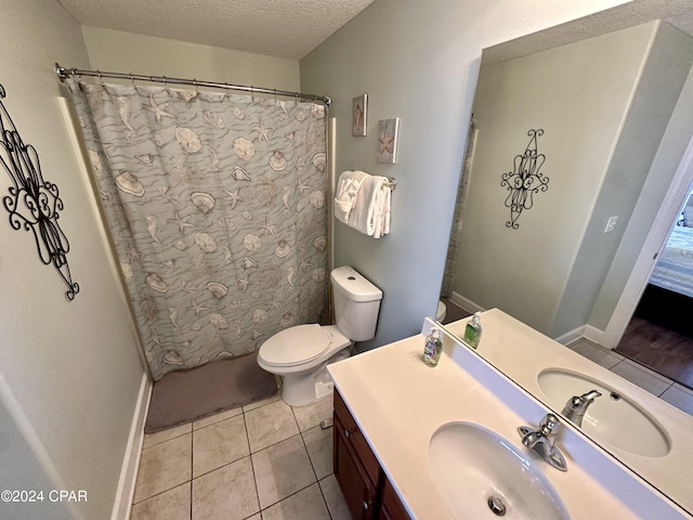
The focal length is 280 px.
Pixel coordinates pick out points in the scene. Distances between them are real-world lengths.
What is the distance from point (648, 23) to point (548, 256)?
0.56m

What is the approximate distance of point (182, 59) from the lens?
179 centimetres

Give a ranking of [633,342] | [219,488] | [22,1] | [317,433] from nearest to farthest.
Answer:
[633,342] < [22,1] < [219,488] < [317,433]

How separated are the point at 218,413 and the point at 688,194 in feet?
7.21

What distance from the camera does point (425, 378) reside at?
1.05 m

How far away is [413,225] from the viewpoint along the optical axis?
128cm

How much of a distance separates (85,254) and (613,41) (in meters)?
1.98

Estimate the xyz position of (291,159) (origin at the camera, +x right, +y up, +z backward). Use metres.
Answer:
(-0.36, 0.65, -1.81)

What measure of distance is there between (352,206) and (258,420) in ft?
4.58

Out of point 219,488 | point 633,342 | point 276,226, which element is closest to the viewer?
point 633,342

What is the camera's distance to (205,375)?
1.99 metres

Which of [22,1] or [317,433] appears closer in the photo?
[22,1]

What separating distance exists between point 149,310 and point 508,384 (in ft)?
6.52

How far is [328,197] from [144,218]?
1.14 m

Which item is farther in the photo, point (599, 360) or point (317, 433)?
point (317, 433)

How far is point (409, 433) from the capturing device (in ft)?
2.74

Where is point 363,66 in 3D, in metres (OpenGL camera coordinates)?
(0.09, 0.98, -1.42)

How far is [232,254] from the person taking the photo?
6.12ft

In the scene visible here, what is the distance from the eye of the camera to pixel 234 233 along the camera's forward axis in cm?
182

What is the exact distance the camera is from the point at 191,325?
1.92m

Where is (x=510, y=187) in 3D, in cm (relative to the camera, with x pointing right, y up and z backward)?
(53, 23, -91)

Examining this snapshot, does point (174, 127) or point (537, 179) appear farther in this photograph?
point (174, 127)

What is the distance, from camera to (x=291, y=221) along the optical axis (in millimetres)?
1965
